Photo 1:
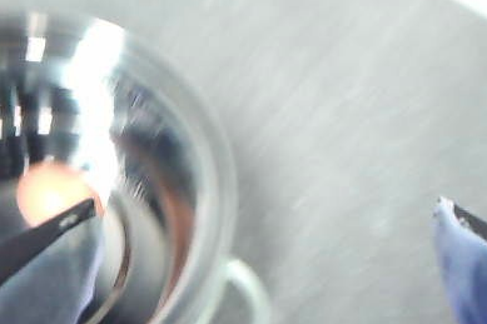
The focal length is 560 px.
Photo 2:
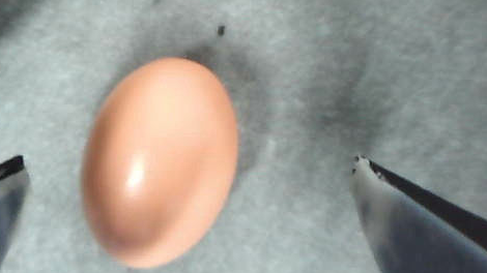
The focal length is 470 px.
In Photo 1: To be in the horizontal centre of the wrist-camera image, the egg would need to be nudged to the right.
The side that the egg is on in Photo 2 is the left.
